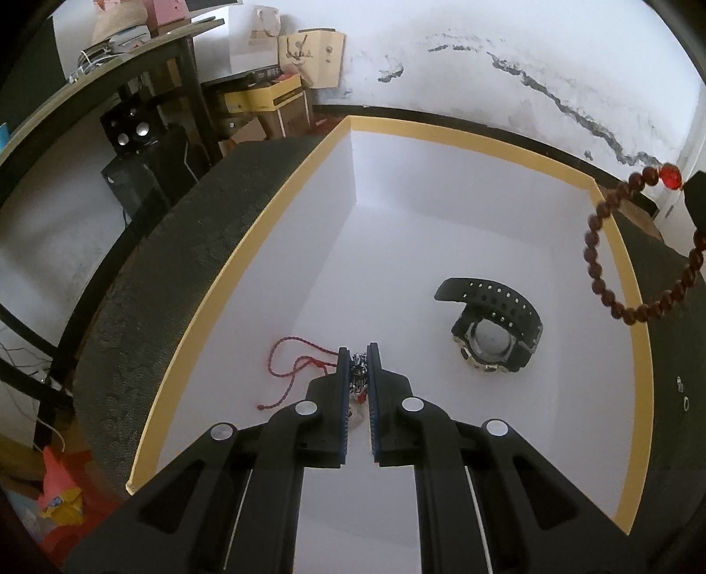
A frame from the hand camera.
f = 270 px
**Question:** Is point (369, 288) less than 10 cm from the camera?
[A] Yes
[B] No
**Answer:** [B] No

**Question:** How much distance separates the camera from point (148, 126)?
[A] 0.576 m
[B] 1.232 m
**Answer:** [A] 0.576 m

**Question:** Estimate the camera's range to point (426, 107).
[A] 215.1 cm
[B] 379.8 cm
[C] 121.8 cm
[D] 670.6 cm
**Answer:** [C] 121.8 cm

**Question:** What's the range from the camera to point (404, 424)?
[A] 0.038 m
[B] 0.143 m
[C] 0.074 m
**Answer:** [C] 0.074 m

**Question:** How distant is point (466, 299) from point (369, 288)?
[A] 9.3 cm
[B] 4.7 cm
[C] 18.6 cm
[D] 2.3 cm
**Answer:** [A] 9.3 cm

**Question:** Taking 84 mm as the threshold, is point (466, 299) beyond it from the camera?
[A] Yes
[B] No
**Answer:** [A] Yes

